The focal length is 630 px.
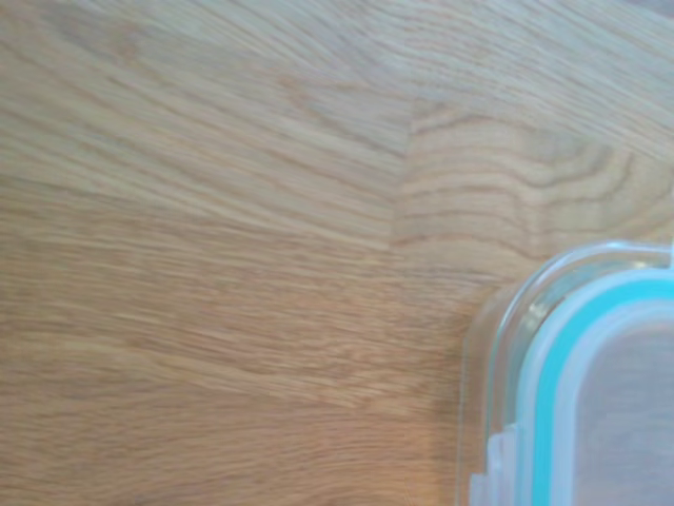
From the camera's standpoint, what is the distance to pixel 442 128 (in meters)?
0.208

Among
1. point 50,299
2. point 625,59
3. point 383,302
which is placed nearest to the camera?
point 50,299

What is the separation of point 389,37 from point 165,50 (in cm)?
6.9

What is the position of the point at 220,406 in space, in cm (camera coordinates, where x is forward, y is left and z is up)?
(19.1, 3.8, -4.5)

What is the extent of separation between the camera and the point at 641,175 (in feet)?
0.739

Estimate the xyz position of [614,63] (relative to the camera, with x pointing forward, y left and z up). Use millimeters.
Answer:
(223, -94, 68)

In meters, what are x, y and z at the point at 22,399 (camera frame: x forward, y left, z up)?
(0.179, 0.091, -0.040)

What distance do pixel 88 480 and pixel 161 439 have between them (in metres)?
0.022

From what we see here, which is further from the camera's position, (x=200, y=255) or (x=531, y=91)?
(x=531, y=91)

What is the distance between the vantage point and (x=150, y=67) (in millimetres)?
187

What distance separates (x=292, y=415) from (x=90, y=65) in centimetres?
11.9

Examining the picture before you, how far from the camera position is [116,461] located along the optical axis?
7.27 inches

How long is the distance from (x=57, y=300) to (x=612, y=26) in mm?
203

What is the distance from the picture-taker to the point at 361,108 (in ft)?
0.661

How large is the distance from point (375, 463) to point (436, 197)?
88 mm

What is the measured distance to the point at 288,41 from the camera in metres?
0.196

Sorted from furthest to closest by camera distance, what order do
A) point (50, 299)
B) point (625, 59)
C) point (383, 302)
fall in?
point (625, 59)
point (383, 302)
point (50, 299)

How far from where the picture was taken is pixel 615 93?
0.223 metres

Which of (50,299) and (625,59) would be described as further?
(625,59)

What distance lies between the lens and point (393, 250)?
204 millimetres

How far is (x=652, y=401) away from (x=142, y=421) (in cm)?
17.3

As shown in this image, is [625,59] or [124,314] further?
[625,59]

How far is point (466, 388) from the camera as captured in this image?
0.688ft
